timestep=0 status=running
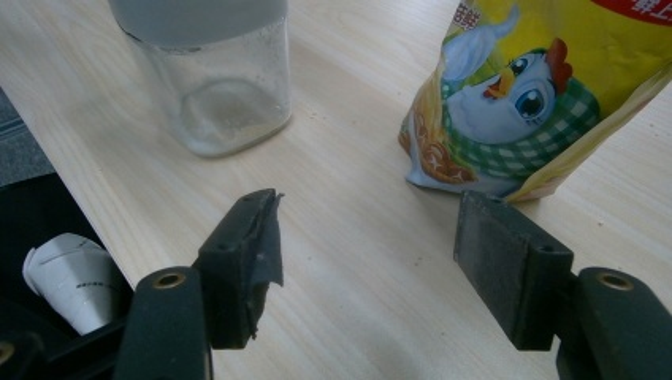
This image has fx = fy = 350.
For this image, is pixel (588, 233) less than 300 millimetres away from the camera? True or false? True
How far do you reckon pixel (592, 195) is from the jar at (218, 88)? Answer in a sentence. They're about 210 millimetres apart.
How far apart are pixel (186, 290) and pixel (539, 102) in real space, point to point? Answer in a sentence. It comes to 118 millimetres.
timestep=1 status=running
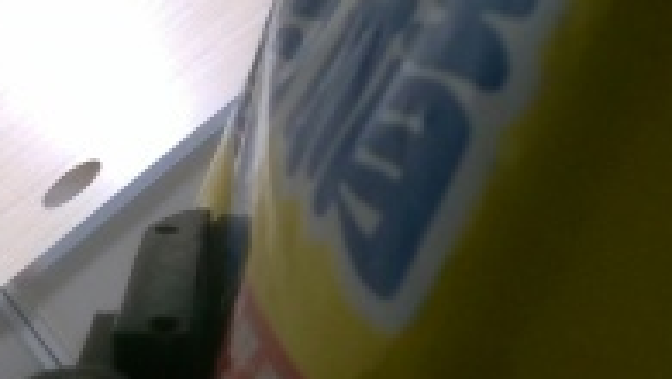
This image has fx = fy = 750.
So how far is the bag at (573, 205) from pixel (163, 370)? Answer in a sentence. My estimate is 53 millimetres.
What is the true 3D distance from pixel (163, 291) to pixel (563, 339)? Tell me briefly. Estimated: 55 millimetres.
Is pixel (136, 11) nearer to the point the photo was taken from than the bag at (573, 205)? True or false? False
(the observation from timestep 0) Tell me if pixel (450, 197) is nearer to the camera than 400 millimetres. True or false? True
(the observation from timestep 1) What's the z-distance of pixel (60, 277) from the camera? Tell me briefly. Close to 1538 millimetres.
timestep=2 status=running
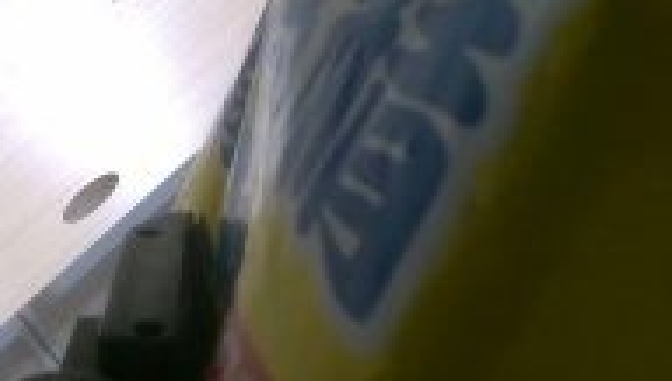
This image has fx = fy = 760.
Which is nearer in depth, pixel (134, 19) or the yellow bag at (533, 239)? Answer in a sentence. The nearer one is the yellow bag at (533, 239).
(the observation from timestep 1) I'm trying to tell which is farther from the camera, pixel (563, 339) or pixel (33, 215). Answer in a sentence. Pixel (33, 215) is the farther one.
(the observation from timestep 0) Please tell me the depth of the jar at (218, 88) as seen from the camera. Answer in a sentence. I'd estimate 167 millimetres.
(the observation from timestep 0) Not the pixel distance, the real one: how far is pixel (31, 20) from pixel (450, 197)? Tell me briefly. 368 millimetres
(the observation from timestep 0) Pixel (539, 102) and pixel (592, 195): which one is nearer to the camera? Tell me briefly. pixel (539, 102)
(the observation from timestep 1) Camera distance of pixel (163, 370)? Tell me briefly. 85 millimetres or so.
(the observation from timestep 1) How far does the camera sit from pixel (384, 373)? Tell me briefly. 56 millimetres or so.
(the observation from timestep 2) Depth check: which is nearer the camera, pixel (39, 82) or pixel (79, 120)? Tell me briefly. Pixel (39, 82), I think.
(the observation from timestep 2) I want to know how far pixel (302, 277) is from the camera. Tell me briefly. Approximately 65 millimetres.
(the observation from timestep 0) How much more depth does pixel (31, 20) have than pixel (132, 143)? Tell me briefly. About 89 millimetres.
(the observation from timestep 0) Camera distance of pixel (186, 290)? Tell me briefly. Estimated at 62 millimetres.
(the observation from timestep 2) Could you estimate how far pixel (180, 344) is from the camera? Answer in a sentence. The camera is 87 millimetres from pixel (180, 344).
